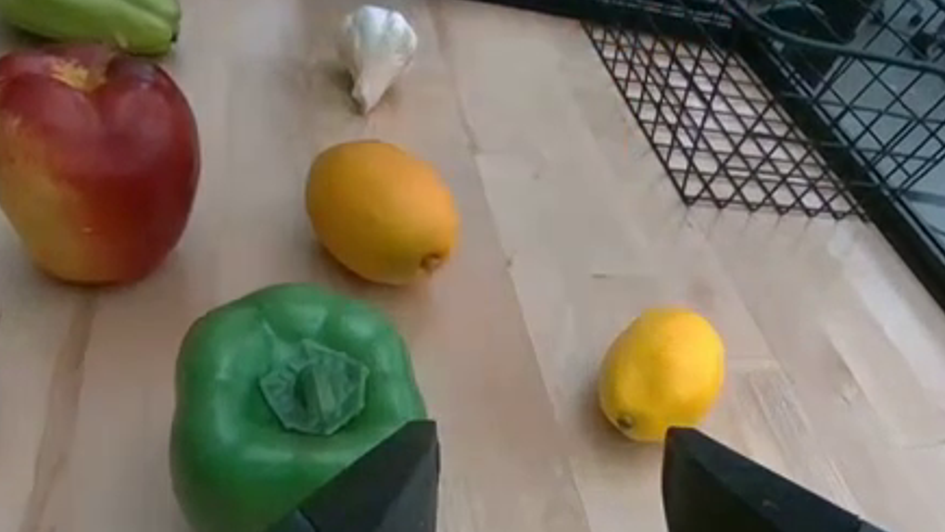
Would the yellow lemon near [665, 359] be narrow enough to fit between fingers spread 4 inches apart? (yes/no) yes
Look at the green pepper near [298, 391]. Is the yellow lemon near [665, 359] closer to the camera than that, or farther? farther
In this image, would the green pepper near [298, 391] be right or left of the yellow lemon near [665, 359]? left
